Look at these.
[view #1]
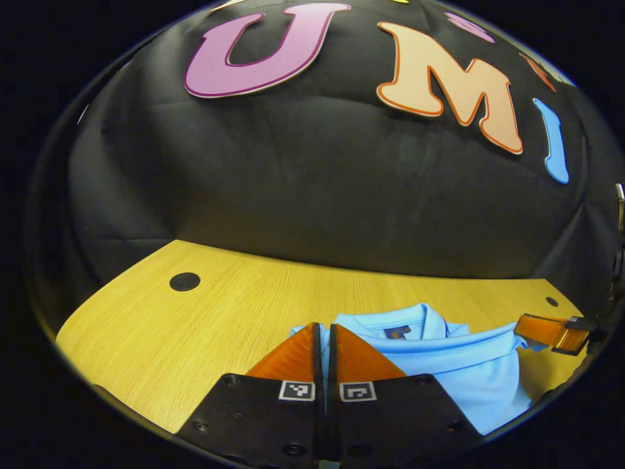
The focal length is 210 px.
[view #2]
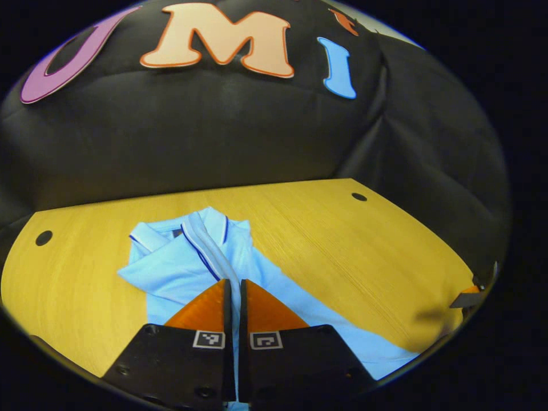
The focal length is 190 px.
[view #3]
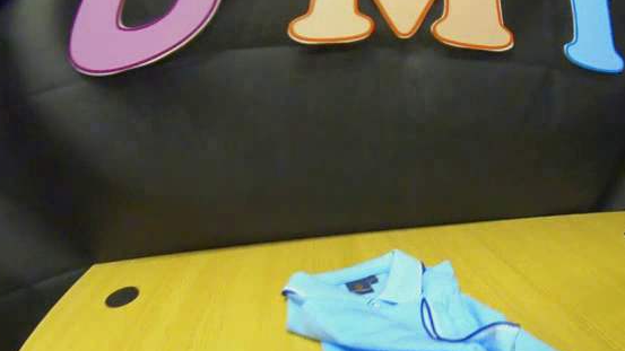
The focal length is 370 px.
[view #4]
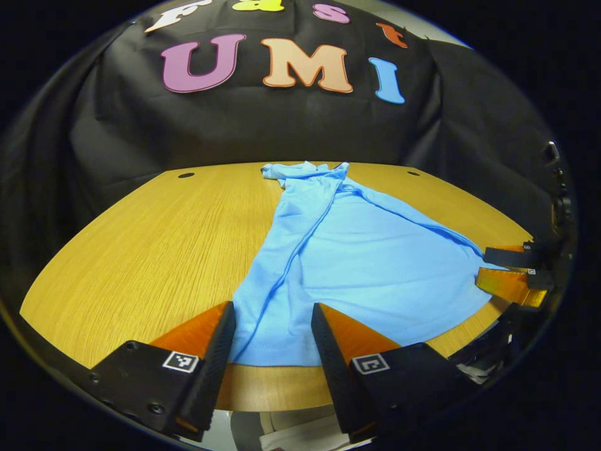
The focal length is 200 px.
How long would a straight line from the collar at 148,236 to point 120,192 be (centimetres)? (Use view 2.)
18.0
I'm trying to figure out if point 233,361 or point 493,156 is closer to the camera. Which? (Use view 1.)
point 233,361
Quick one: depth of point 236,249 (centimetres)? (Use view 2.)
24.0
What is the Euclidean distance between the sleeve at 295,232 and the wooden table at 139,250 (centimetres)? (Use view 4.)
21.5
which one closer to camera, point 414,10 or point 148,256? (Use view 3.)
point 414,10
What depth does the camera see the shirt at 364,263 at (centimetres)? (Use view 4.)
21.2
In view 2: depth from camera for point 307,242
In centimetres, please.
29.6
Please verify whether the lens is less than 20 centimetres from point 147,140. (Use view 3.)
nope
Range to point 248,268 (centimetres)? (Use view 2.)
21.6
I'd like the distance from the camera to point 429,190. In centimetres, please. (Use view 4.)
50.8
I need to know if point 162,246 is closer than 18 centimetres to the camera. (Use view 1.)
nope
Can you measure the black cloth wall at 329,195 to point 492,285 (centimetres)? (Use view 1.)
41.3
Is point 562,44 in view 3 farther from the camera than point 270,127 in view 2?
yep
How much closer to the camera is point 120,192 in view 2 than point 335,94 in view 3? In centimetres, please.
20.0
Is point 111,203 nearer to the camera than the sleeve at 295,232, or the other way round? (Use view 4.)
sleeve at 295,232
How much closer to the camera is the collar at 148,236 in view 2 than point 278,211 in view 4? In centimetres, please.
7.7
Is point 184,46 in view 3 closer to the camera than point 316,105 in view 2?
nope
